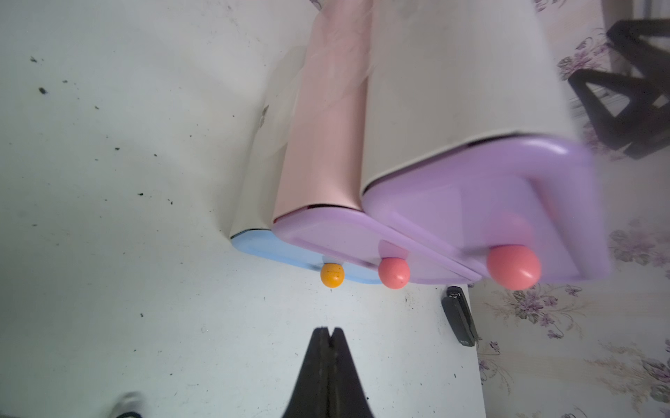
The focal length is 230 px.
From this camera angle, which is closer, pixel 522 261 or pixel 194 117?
pixel 522 261

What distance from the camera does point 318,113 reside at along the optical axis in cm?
13.9

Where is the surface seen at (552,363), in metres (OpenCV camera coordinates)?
(0.465, 0.312, 0.491)

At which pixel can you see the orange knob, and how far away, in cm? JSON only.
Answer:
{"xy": [331, 274], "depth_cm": 22.6}

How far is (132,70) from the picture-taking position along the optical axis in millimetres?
195

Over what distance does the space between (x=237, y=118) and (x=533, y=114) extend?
251 millimetres

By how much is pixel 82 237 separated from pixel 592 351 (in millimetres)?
782

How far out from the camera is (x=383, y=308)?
33.9cm

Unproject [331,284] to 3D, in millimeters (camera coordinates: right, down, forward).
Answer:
(1, 72, 228)

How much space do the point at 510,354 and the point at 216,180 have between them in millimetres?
704

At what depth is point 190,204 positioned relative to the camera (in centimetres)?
20.0

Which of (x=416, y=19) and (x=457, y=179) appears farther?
(x=416, y=19)

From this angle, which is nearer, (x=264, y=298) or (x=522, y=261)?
(x=522, y=261)

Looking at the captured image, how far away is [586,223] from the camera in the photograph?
0.300 feet

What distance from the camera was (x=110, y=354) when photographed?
149 millimetres

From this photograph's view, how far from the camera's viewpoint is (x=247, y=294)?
0.215 m

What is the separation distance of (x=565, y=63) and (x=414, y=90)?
0.682m

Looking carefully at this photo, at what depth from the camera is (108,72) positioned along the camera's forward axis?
0.602ft
